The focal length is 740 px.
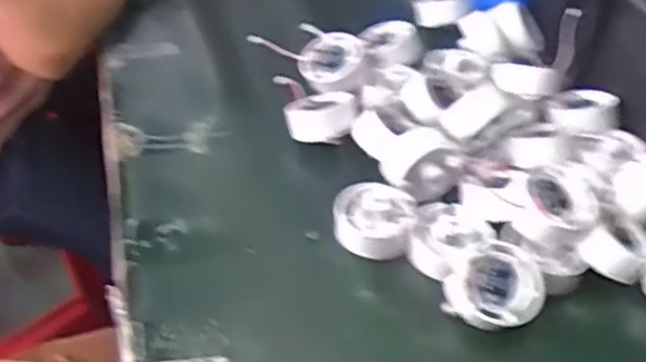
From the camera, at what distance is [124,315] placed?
48.3cm

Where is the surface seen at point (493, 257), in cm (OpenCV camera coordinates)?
(11.2, 5.0, 48.5)

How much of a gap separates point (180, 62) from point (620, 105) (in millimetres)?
418

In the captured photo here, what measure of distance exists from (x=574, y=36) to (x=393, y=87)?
16.9cm

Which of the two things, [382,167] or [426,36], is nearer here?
[382,167]

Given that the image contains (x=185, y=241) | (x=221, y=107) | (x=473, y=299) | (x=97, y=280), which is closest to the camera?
(x=473, y=299)

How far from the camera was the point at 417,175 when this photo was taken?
0.551 metres

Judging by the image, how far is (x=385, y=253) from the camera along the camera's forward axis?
52.7 cm

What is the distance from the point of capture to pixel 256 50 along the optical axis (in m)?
0.713

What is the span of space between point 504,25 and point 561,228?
0.914 ft

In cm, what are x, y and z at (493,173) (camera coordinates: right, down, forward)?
(13.3, -0.6, 57.7)

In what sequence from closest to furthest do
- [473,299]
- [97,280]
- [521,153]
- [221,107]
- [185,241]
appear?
[473,299] → [185,241] → [521,153] → [221,107] → [97,280]

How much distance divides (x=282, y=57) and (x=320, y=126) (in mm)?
117

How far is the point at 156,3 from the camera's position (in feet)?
2.538

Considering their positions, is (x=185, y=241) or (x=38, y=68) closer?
(x=185, y=241)

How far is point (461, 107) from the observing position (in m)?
0.573

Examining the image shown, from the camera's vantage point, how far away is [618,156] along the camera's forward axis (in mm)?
593

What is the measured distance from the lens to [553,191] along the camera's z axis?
0.503 m

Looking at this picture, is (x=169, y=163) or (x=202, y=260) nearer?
(x=202, y=260)

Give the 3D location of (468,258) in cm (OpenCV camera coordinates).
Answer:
(9.7, 5.2, 49.3)

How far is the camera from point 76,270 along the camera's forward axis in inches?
41.62

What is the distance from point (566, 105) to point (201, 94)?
1.112 feet

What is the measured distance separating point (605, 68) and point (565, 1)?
7.2 centimetres
